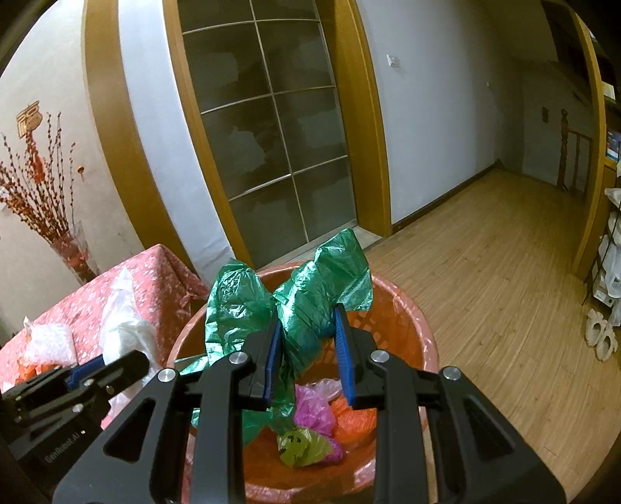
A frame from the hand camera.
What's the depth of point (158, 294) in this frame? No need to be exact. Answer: 0.3 metres
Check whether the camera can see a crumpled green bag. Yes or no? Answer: Yes
